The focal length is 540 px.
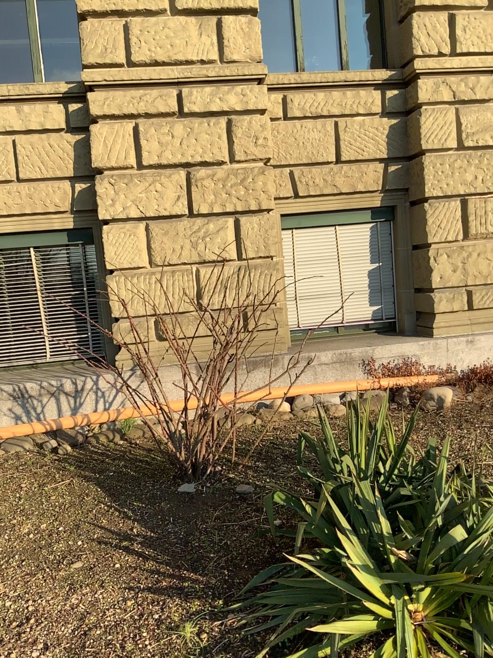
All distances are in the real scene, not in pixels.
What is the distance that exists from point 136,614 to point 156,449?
84.5 inches

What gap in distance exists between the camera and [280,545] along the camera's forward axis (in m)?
2.85

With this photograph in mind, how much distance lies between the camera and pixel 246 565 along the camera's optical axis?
2.70 metres

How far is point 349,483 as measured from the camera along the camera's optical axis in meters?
2.41

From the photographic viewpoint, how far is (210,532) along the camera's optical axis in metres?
3.04

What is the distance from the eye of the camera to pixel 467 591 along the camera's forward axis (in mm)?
1862

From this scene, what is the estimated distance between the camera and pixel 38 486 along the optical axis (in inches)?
154

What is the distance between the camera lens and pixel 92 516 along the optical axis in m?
3.34

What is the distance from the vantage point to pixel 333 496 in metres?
2.50

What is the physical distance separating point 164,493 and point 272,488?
0.72 metres

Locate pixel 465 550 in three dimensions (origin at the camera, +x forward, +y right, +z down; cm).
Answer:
(190, 76, 79)

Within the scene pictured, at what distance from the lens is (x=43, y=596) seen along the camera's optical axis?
2.55 meters

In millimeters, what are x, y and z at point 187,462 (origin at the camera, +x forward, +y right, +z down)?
(3893, -414, 1006)

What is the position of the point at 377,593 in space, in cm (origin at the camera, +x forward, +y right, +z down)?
(204, 49, 102)
